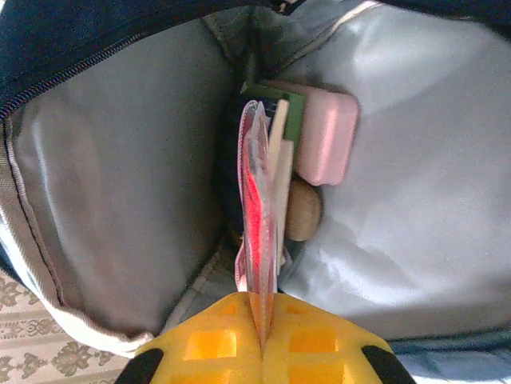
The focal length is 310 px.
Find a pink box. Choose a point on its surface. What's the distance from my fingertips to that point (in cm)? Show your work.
Where the fingertips would meet: at (261, 310), depth: about 9.3 cm
Pink box: at (330, 115), depth: about 23.9 cm
Ahead = object depth - fingertip depth = 23.9 - 9.3 = 14.6 cm
Right of the fingertips: about 5.5 cm
Down from the fingertips: about -9.4 cm
Distance = sqrt(ahead^2 + right^2 + down^2) = sqrt(14.6^2 + 5.5^2 + (-9.4)^2) = 18.2 cm
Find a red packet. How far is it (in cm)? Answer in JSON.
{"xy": [256, 259], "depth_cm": 9.0}
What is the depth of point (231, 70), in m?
0.359
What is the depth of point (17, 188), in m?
0.155
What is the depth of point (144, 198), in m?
0.241
